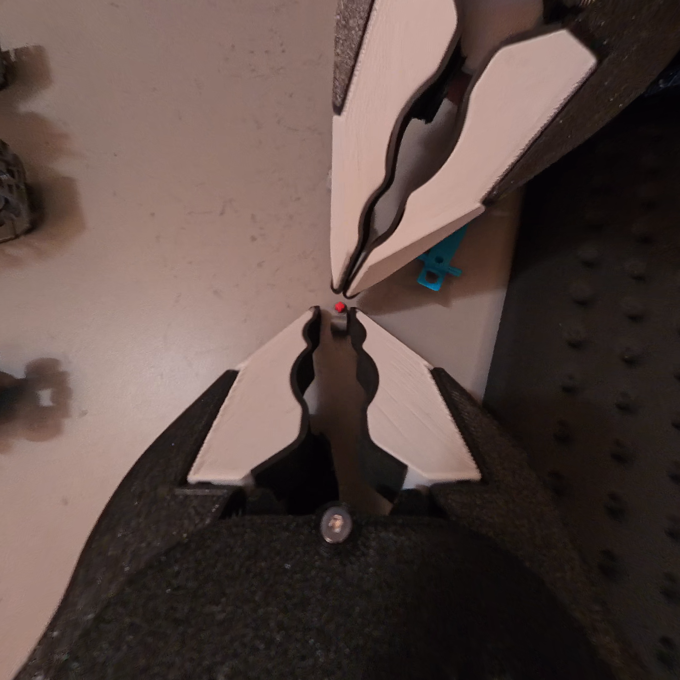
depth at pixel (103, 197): 0.173 m
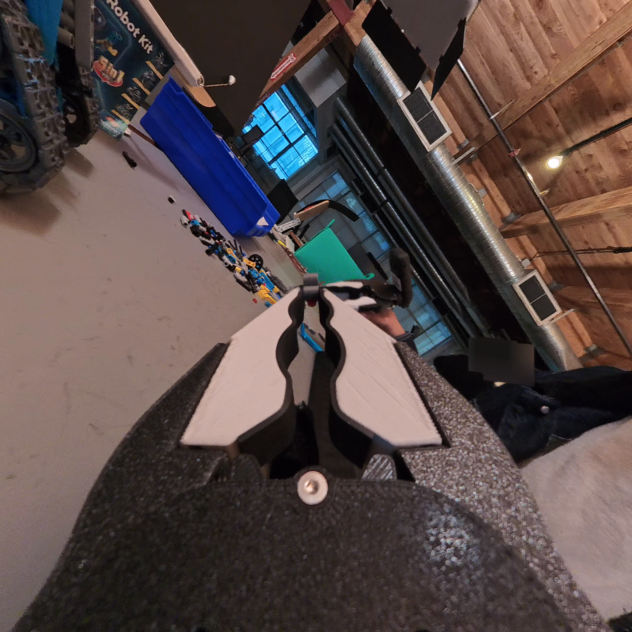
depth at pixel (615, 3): 1.837 m
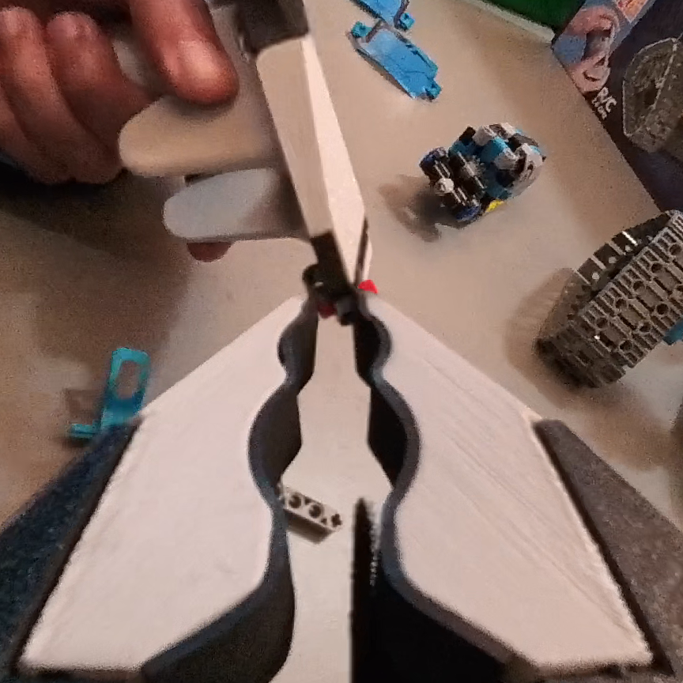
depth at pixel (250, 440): 0.091 m
